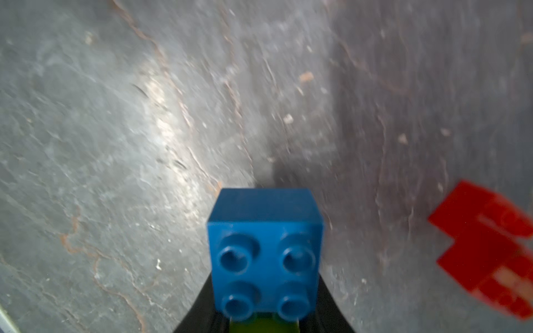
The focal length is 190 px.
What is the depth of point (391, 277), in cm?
13.6
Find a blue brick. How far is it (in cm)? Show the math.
Pixel: (265, 224)
Opposite edges: (210, 254), (320, 255)
Size in the image = √((320 - 210)² + (255 - 254)²) = 110 px
Physical size ≈ 3.4 cm
Distance = focal length × physical size / size in the image = 190 × 3.4 / 110 = 5.9 cm
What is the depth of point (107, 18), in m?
0.09
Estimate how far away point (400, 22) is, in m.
0.09
